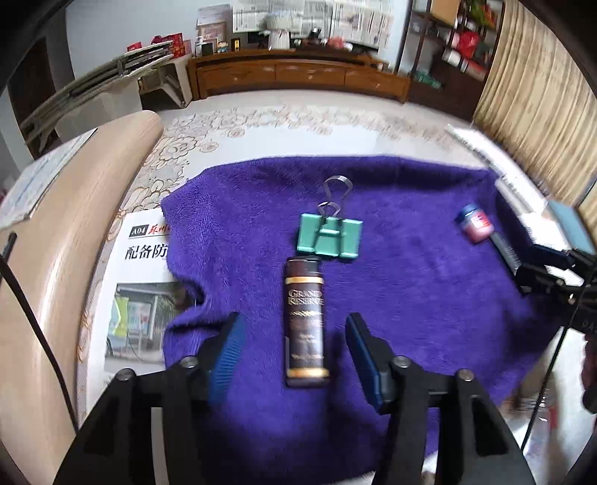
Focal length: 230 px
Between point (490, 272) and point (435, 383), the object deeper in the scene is point (490, 272).
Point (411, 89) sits 149.7 cm from the camera.
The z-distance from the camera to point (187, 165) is 22.6 cm.
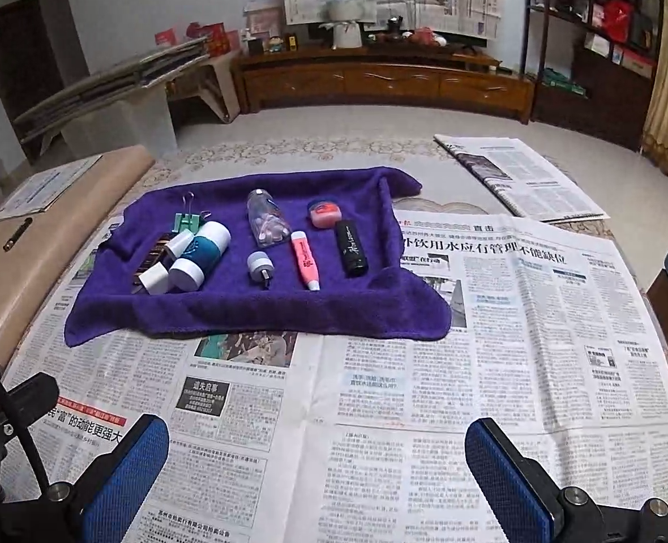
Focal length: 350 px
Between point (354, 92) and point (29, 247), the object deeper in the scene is point (354, 92).
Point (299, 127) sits 179.1 cm from the camera.
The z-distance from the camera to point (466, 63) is 174.1 cm.
